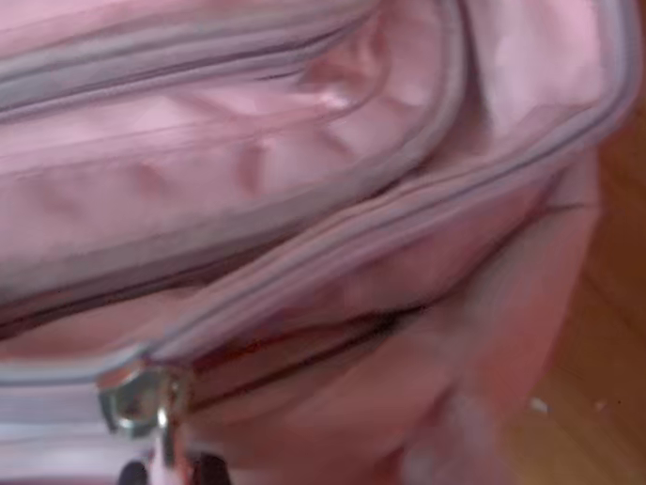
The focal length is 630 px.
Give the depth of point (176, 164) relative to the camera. It's roughly 12.9 cm from the lens.
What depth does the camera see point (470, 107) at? Somewhere near 16.4 cm.
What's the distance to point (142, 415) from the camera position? I'd say 8.8 cm.
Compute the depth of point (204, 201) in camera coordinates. Depth: 12.8 cm.
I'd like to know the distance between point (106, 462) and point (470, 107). Around 11.3 cm.
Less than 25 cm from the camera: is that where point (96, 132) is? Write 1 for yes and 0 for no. 1
